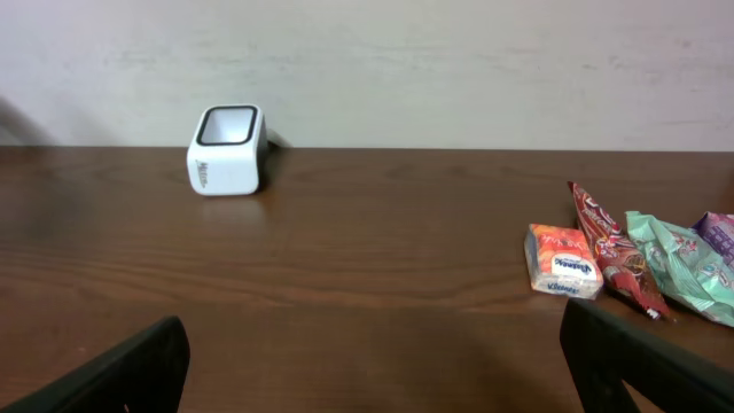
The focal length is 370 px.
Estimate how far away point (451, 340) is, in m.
0.291
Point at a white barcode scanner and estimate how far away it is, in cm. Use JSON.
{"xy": [227, 149], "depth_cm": 46.5}
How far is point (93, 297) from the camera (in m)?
0.336
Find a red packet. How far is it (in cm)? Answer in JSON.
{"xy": [621, 259], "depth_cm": 33.9}
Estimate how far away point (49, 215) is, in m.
0.459
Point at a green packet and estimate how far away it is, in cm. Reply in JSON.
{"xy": [692, 273], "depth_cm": 29.0}
